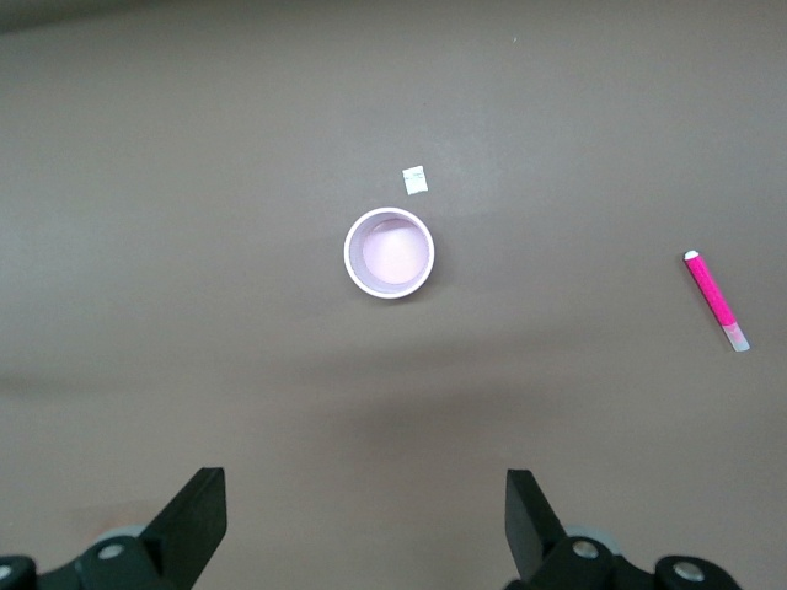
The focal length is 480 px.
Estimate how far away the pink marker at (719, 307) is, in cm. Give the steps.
Physical span ≈ 13.3 cm
Opposite edges: (689, 252), (743, 349)
Apparent span = √((743 - 689)² + (349 - 252)²) = 111 px
Depth = focal length · physical span / apparent span = 480 · 13.3 / 111 = 57.5 cm
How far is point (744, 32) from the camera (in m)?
0.52
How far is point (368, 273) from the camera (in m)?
0.54
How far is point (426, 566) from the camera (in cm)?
61.2
